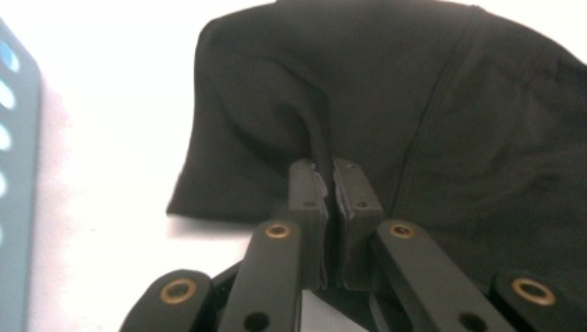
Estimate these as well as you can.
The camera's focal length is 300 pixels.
What's the depth to the black cloth @ 314,139 in cm? Reply in plain English.
Answer:
The camera is 11.8 centimetres from the black cloth @ 314,139.
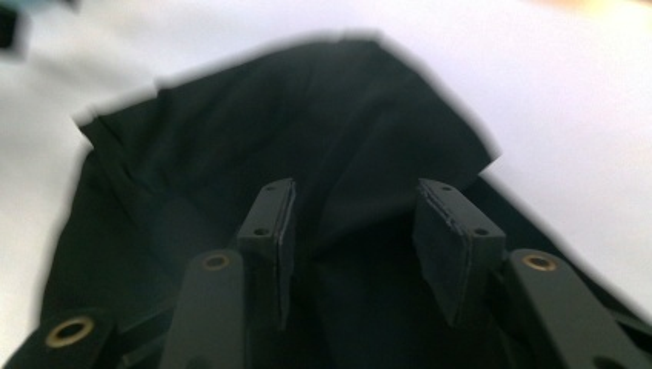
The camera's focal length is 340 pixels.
What's the depth to the spot at 472,53 in cm? Reply in plain English.
Answer:
The camera is 23.6 centimetres from the spot at 472,53.
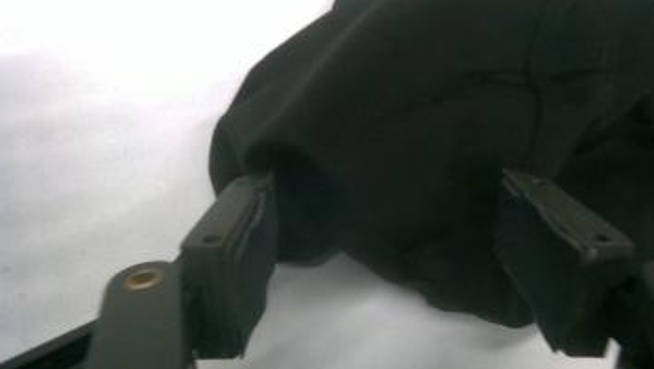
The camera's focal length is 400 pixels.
What's the depth to the spot at 121,89 in cm? Reply in plain English.
Answer:
The camera is 14.5 centimetres from the spot at 121,89.
